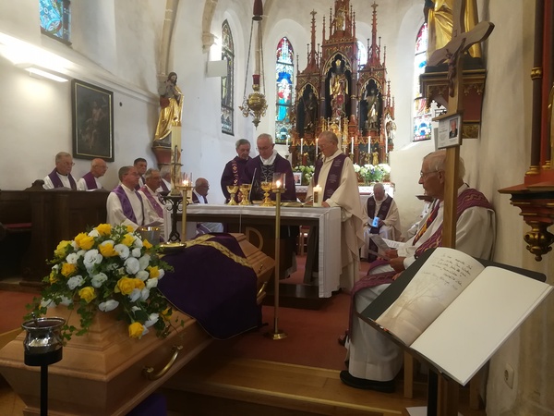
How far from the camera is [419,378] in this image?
2814 mm

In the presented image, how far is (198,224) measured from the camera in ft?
21.7

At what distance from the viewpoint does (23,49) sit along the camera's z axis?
6117mm

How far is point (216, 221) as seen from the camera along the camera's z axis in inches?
196

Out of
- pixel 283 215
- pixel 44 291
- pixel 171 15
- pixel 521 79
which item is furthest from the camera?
pixel 171 15

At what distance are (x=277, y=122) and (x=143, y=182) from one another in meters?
7.37

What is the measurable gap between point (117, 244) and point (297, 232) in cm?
389

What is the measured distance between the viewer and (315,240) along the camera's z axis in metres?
4.85

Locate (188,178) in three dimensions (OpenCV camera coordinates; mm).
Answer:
(-634, -209, 3145)

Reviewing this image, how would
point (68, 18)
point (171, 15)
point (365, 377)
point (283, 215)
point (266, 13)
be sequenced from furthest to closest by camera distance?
1. point (266, 13)
2. point (171, 15)
3. point (68, 18)
4. point (283, 215)
5. point (365, 377)

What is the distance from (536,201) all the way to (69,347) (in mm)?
1747

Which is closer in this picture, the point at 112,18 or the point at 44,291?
the point at 44,291

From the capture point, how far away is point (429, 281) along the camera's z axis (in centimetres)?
154

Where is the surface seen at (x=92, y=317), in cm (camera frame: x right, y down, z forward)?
(-74, 44, 176)

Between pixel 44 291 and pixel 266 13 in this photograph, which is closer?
pixel 44 291

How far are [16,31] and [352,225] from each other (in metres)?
5.27

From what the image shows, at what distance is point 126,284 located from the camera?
5.68 ft

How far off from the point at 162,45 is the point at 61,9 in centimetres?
240

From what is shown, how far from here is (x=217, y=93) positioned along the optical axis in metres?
12.0

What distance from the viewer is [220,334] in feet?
8.18

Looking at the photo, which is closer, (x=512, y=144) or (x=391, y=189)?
(x=512, y=144)

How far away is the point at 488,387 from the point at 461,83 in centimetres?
165

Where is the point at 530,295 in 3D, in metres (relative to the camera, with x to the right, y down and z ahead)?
(0.69, 0.24, 1.19)
